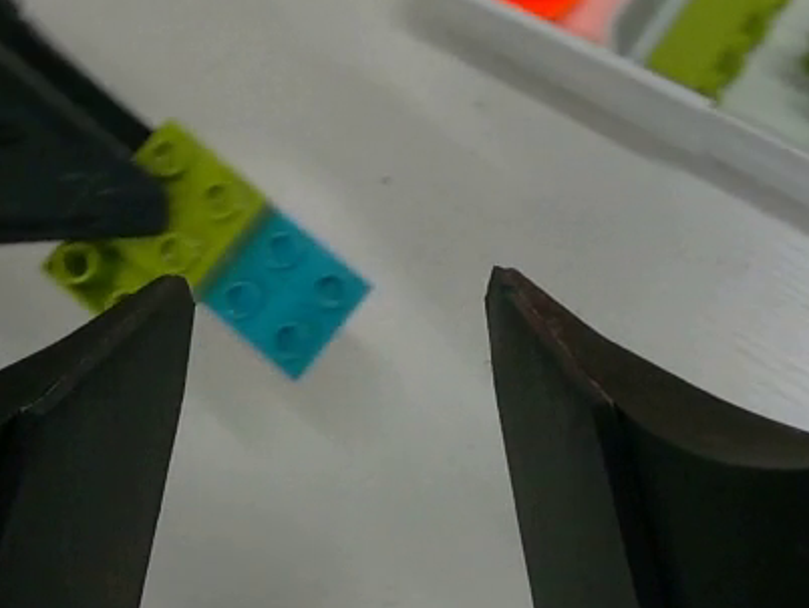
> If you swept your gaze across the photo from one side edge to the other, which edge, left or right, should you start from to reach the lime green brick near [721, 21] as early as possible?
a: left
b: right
b: right
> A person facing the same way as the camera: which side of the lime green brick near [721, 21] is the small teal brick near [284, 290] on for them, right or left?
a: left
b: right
a: left
